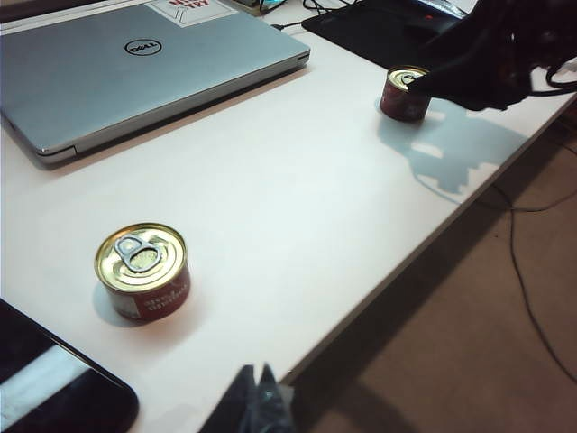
Q1. Give me the range from the camera to the white table @ <297, 207>.
A1. 0.345 m.

Q2. So how far is the white table @ <297, 207> from the surface at <82, 30>?
A2. Roughly 0.350 m in a straight line.

Q3. What is the distance between the surface at <227, 354> and the surface at <141, 99>, measured point to point?
A3. That's roughly 0.263 m.

Q4. In this image, which is closer: the surface at <547, 65> or the surface at <141, 99>?
A4. The closer one is the surface at <547, 65>.

Q5. Estimate, in the real 3D scene, the distance from the surface at <196, 232> to the surface at <88, 316>.
A5. Around 0.093 m, point to point.

Q6. How much farther into the scene does the surface at <82, 30> lie than the surface at <50, 327>?
A6. That's about 0.221 m.

Q7. What's the depth to the surface at <227, 354>?
A7. 0.253 m or so.

